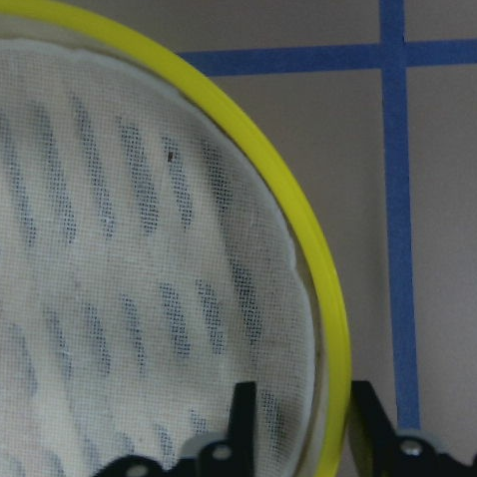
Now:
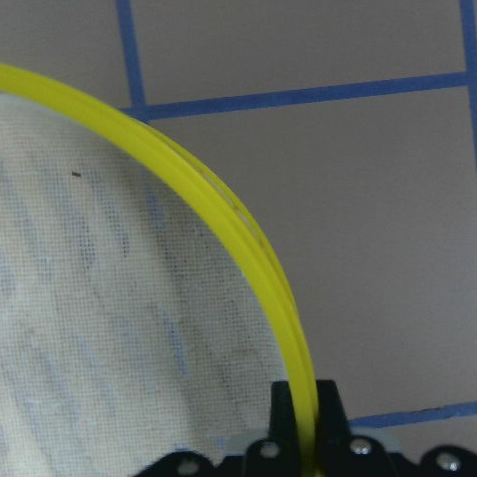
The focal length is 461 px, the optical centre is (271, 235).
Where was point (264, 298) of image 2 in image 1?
moved
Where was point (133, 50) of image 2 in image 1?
out of view
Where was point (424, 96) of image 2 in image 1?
[299, 82]
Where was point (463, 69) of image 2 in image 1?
[376, 40]
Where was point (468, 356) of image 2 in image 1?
out of view
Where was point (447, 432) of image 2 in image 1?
out of view
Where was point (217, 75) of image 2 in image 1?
out of view
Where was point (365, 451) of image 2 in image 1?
on the gripper
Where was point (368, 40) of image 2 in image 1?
out of view
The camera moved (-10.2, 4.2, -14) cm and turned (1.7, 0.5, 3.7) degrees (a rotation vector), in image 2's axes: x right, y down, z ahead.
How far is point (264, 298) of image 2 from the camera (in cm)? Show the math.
Match in image 1: it moved, so can't triangulate
Depth by eye ≈ 9.5 cm
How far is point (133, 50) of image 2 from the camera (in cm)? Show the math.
Match in image 1: out of view, so can't triangulate
Depth by eye ≈ 31.3 cm
